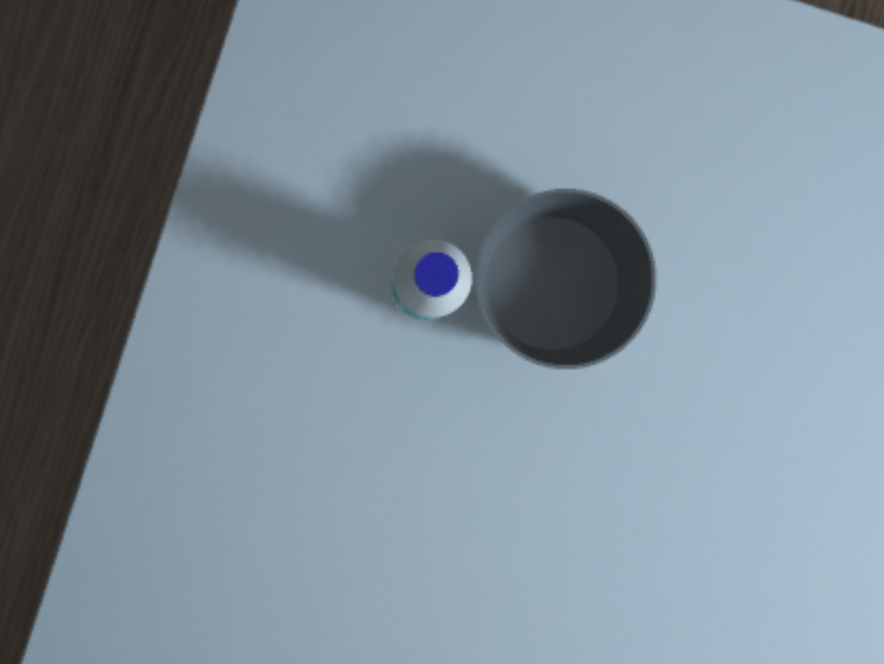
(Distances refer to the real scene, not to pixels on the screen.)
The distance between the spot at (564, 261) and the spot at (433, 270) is 0.189 m.
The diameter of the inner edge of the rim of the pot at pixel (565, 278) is 0.131 m.
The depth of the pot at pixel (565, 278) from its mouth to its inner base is 0.064 m.
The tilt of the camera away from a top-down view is 4 deg.
